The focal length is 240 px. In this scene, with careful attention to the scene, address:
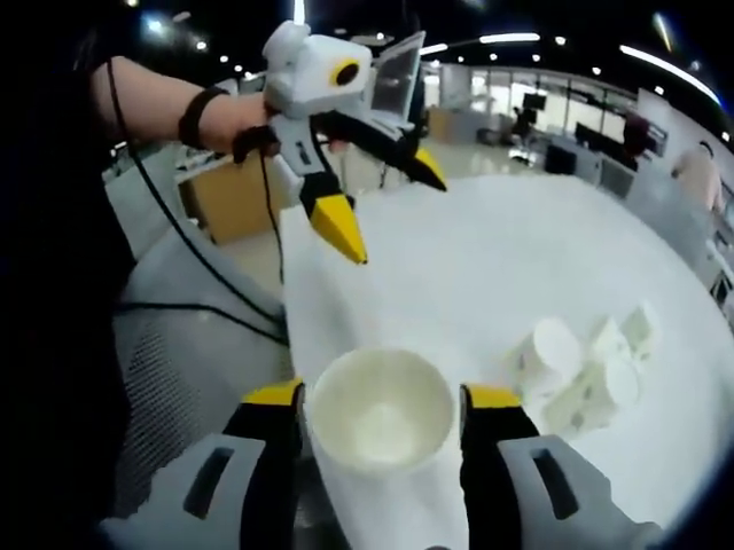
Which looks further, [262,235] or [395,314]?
[262,235]

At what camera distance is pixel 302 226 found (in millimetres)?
439

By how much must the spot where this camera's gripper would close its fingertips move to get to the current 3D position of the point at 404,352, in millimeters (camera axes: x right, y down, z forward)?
(3, -14, 4)

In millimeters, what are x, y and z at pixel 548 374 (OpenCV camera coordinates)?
(118, 66, 130)

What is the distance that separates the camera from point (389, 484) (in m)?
0.141

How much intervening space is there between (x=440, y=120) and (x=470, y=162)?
1.471 metres

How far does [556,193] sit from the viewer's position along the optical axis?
0.586 m

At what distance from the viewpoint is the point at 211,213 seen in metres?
1.622

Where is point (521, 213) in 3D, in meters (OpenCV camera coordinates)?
(0.314, -0.144, 0.459)

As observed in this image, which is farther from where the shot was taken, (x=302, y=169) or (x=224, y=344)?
(x=224, y=344)

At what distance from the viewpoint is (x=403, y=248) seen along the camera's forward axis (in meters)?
0.371

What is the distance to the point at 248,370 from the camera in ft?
0.637

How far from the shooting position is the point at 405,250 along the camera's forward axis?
14.37 inches

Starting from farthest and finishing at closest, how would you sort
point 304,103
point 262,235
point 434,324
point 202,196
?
point 262,235
point 202,196
point 434,324
point 304,103

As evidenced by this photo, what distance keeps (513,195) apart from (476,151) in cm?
440.3

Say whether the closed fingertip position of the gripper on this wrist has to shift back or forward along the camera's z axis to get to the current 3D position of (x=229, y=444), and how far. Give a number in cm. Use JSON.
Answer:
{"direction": "back", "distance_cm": 7.5}

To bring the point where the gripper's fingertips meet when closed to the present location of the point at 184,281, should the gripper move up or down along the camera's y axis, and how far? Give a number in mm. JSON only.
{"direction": "up", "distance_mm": 53}

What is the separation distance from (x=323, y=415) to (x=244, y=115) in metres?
0.258

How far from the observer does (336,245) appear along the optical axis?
168 mm

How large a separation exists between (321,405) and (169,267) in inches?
6.76

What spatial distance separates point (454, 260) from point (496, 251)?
80 mm

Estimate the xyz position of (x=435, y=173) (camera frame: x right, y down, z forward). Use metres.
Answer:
(0.054, -0.101, 0.213)

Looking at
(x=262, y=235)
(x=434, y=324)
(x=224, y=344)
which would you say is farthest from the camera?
(x=262, y=235)

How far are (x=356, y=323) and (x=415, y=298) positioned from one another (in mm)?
78

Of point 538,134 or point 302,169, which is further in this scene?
point 538,134

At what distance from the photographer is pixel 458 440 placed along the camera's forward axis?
16.5 cm

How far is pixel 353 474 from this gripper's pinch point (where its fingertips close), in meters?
0.108
